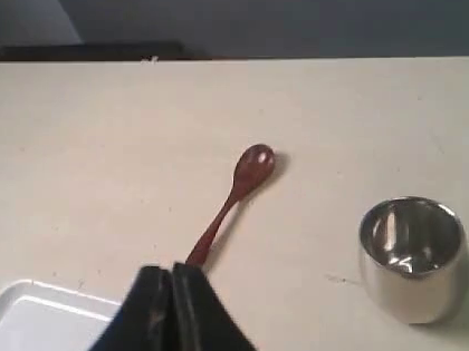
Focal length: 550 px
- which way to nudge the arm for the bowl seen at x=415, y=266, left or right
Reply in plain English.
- From the hand's current position, the bowl seen at x=415, y=266 is to the right.
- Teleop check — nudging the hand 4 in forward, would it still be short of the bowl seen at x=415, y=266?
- yes
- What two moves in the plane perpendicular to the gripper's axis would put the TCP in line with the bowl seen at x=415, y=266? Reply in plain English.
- To line the gripper up with the bowl seen at x=415, y=266 in its own frame, it should move 6.9 in to the right and 5.5 in down.
